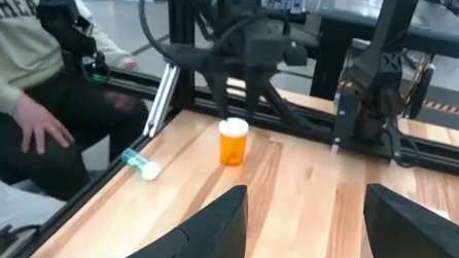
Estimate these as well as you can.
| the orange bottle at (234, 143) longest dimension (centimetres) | 8 |
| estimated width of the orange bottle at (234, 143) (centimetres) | 4 |
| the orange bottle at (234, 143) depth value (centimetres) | 52 |
